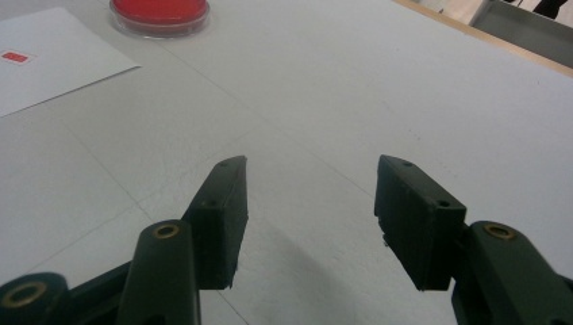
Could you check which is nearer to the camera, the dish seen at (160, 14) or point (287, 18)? The dish seen at (160, 14).
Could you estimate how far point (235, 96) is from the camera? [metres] 0.204 metres.
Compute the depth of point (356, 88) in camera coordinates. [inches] 9.2 inches.
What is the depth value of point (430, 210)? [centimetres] 6.9 centimetres.
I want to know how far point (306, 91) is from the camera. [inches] 8.7 inches.
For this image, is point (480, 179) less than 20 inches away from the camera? Yes.
